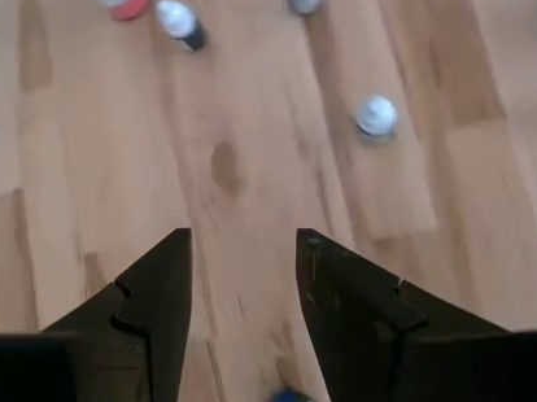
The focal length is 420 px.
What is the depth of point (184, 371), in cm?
25.0
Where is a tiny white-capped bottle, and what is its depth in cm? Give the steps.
Location: (378, 112)
Endpoints: (356, 118), (397, 118)
Size in pixels = 397 - 356 = 41 px
Real size ~ 1.9 cm
Distance from the camera = focal length * real size / size in pixels = 420 * 1.9 / 41 = 19.5 cm
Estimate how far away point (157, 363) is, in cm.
6.6
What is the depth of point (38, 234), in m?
0.298
